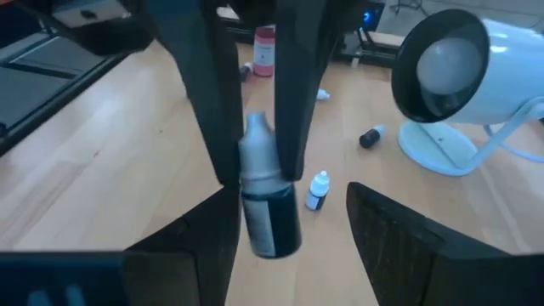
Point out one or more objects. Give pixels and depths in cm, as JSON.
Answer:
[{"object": "small dark dropper bottle", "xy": [268, 197], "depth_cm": 9.2}]

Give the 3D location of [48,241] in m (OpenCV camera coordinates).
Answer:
(-0.193, 0.078, 0.237)

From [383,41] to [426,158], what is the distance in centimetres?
35.3

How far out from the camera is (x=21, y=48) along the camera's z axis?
1956 millimetres

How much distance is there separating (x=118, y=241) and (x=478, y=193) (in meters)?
0.395

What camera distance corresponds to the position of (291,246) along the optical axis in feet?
0.327

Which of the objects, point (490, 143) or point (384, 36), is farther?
point (384, 36)

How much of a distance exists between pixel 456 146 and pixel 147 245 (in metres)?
0.408

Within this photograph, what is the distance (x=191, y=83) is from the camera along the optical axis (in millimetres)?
93

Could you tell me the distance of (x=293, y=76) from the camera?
0.281 feet

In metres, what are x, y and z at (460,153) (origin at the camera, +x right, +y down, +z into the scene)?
(0.246, 0.002, 0.355)

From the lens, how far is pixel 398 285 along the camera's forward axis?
0.242 feet

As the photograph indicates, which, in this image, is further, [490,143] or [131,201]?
[490,143]

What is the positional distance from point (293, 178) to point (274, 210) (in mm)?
13

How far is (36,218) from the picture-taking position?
0.824 feet

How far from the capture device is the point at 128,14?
4.93 inches

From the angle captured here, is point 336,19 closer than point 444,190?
Yes

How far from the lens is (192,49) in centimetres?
9.3
